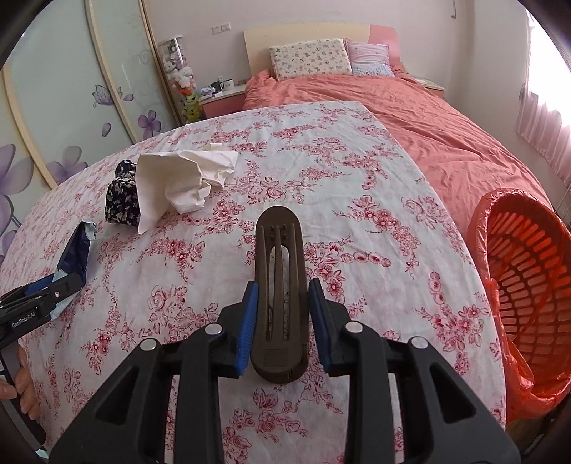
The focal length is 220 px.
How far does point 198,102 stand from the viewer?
1661 millimetres

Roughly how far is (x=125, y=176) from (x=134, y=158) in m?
0.191

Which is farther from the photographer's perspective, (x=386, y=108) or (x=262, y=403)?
(x=386, y=108)

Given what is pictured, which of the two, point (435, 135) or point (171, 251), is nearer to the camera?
point (171, 251)

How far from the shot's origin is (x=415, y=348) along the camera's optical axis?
59 mm

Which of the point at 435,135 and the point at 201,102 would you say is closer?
the point at 435,135

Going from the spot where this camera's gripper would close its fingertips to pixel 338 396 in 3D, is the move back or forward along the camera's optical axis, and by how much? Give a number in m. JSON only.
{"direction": "back", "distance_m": 0.044}

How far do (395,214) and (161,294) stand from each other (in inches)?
7.20

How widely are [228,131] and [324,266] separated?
251 mm

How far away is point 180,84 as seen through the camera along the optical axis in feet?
4.866

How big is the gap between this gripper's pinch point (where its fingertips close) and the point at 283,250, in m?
0.028

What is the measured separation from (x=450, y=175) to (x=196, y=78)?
215.0cm

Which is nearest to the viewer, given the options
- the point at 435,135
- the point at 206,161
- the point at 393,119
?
the point at 206,161

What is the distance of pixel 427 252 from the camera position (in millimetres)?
129

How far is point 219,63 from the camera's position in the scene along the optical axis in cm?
152.3

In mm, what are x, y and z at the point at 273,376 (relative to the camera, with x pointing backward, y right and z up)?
(-90, -5, -68)

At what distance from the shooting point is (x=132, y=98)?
113.4cm

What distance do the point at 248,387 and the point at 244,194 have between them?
15.0 cm

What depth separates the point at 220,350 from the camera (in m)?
0.068

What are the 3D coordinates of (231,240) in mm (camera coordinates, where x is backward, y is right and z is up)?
(-158, -39, -6)

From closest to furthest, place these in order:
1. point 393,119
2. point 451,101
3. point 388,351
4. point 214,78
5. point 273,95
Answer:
point 388,351, point 393,119, point 273,95, point 214,78, point 451,101

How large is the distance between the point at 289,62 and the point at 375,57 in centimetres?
80.1

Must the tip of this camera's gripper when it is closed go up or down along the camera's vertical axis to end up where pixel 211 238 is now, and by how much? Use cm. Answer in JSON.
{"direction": "up", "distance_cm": 3.2}

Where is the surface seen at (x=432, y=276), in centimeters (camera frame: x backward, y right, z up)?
(-11.8, 9.6, -2.8)

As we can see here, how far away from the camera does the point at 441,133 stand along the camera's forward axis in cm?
72.6

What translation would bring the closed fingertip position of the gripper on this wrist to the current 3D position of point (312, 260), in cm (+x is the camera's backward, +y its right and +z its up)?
(-1.0, 1.7, 1.9)

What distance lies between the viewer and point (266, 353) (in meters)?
0.094
